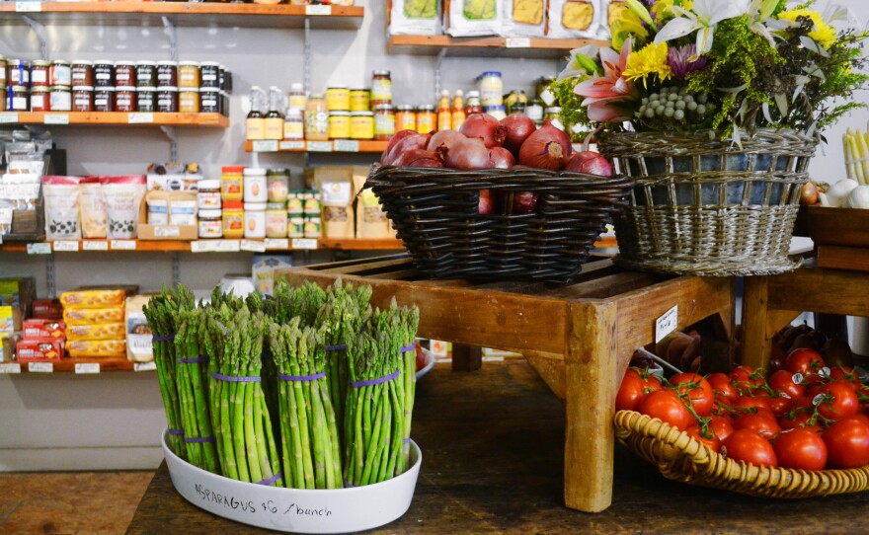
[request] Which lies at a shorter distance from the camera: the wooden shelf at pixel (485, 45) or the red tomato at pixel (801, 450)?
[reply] The red tomato.
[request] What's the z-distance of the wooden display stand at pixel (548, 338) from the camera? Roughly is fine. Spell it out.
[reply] One hundred thirty-nine centimetres.
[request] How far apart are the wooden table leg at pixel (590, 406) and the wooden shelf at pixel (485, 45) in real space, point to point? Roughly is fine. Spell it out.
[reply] One hundred ninety-one centimetres.
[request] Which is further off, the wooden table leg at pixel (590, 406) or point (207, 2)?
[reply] Point (207, 2).
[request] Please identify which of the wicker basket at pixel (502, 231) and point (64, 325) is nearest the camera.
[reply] The wicker basket at pixel (502, 231).
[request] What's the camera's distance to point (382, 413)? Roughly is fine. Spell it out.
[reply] One hundred thirty-two centimetres.
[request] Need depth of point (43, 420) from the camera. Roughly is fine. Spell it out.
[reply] Three hundred fifty-seven centimetres.
